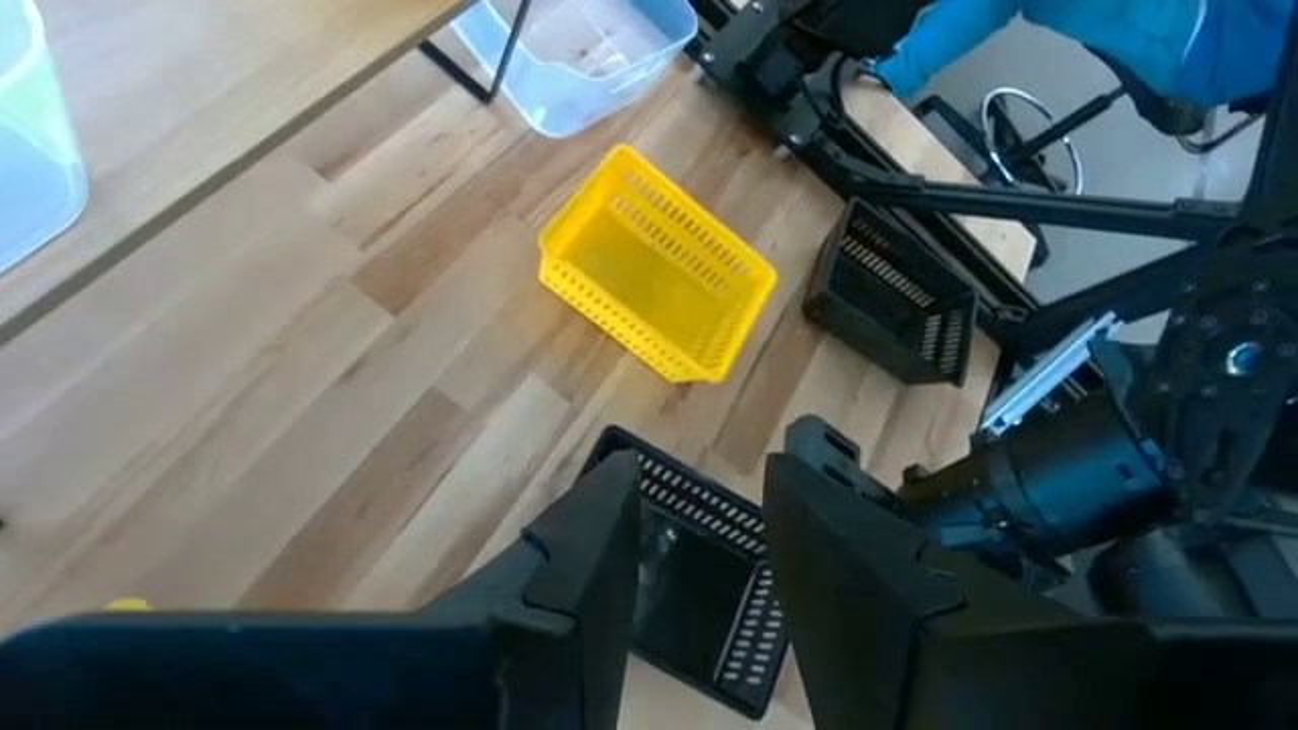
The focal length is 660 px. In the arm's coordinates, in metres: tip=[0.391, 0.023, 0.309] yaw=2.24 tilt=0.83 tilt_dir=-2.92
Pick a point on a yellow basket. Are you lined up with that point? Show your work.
Yellow basket: pixel (645, 262)
Spot straight below the gripper: (436, 588)
Gap right in the image ≈ 0.129 m
Gap up in the image ≈ 0.246 m
Image right, in the arm's axes = (cos(yaw), sin(yaw)) = (cos(2.24), sin(2.24)) = (-0.620, 0.784)
Image up, in the arm's axes = (-sin(yaw), cos(yaw)) = (-0.784, -0.620)
Move = gap right × image right + gap up × image up = 0.129 × (-0.620, 0.784) + 0.246 × (-0.784, -0.620) = (-0.273, -0.051) m
New position = tip + move = (0.391, 0.023) + (-0.273, -0.051) = (0.118, -0.028) m
Distance to move = √((-0.273)² + (-0.051)²) = 0.278 m
Lined up (within 0.02 m)? 0.278 ≥ 0.02, so no
